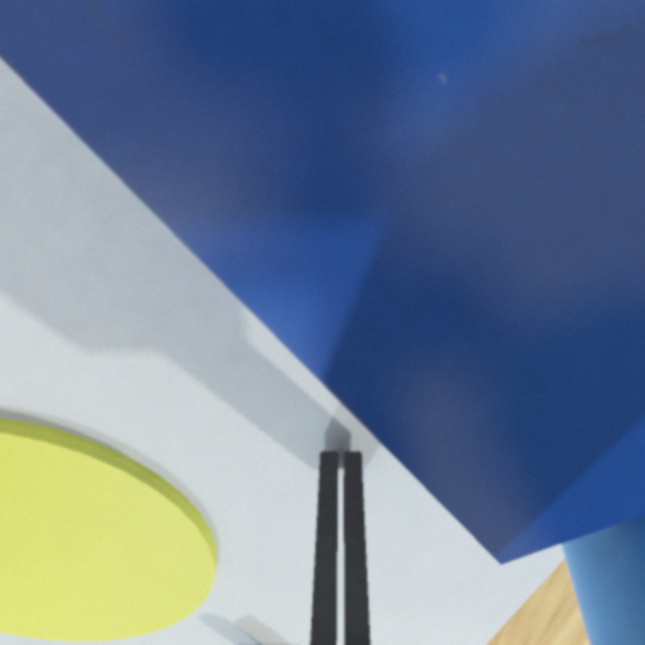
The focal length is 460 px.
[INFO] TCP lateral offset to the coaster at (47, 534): left by 7.4 cm
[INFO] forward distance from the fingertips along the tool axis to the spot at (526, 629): 0.6 cm
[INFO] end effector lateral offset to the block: right by 1.1 cm
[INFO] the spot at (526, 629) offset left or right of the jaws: right by 6.4 cm
